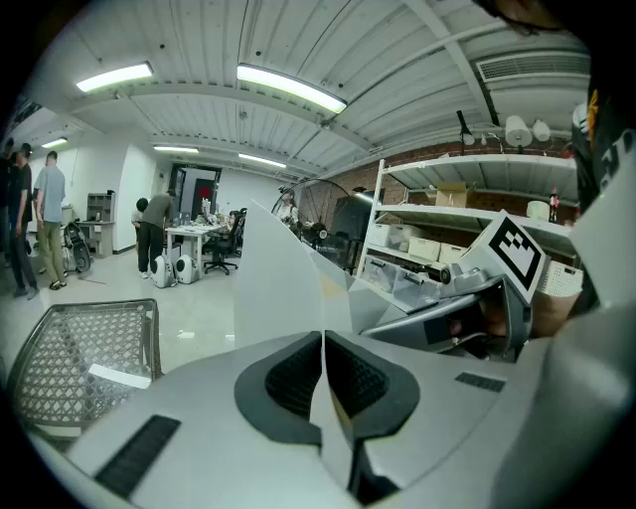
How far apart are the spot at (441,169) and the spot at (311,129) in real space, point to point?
Roughly 2.38 meters.
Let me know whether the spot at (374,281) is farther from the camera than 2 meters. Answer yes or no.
no
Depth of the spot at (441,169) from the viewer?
Looks like 0.98 meters.
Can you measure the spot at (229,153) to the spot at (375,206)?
Looks like 4.34 meters.
